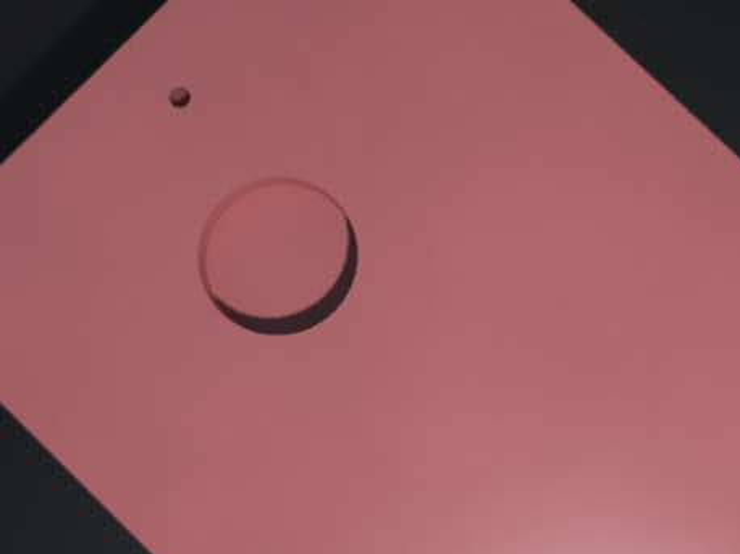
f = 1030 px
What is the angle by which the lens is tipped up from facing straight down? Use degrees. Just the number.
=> 7
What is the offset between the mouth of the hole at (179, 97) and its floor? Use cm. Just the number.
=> 0.7
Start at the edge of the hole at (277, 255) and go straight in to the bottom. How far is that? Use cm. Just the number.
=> 0.9
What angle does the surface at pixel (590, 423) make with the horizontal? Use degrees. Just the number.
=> 0
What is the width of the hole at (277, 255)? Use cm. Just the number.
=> 3.5
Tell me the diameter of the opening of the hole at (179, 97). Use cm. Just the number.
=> 0.5
